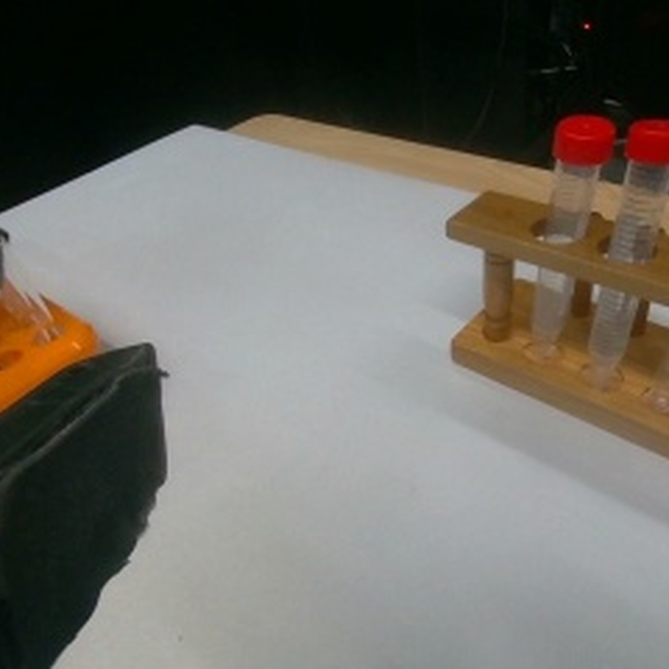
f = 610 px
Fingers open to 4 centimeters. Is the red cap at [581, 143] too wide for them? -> no
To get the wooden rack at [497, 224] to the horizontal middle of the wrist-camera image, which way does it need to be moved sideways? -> left
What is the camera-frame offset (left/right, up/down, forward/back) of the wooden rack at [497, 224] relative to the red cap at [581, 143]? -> left by 2.2 centimeters / down by 2.0 centimeters / forward by 4.7 centimeters
